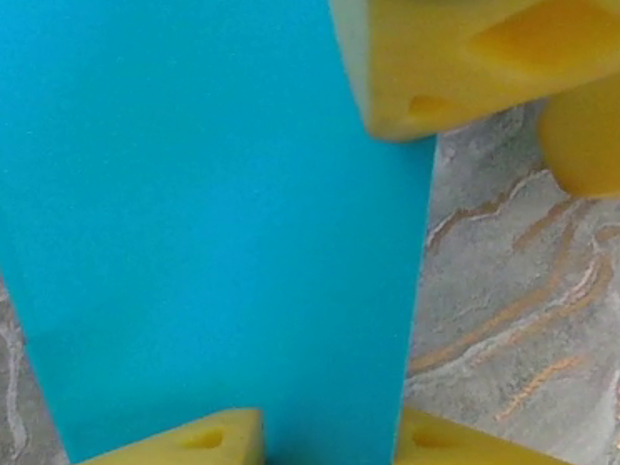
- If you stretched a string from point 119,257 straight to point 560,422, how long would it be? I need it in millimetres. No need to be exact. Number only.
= 77
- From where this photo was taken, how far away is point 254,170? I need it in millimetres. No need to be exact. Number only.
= 106
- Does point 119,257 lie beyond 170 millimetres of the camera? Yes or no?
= No.
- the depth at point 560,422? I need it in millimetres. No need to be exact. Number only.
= 107
